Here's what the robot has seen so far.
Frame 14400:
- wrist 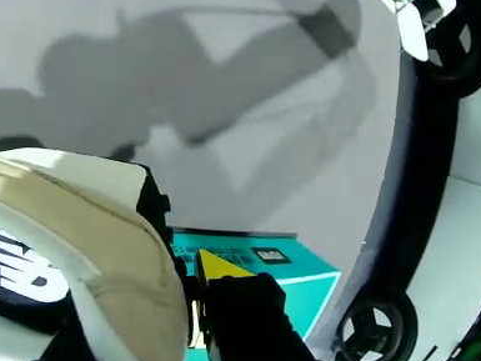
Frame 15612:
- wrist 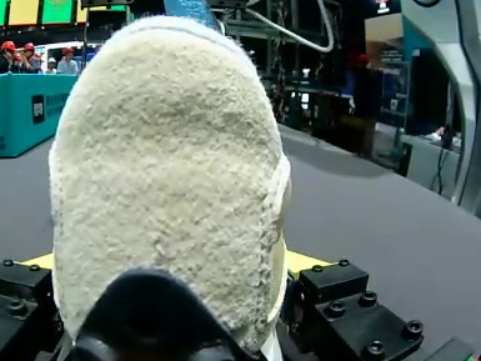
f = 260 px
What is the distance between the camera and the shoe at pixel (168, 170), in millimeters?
55 millimetres
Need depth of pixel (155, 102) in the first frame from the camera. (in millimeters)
344 millimetres
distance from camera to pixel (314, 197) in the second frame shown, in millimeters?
286 millimetres
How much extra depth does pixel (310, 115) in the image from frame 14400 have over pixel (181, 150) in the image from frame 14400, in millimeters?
92 millimetres
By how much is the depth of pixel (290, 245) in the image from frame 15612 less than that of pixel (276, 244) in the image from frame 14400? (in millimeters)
271 millimetres
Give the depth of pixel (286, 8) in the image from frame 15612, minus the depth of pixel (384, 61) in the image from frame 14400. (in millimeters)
1723 millimetres
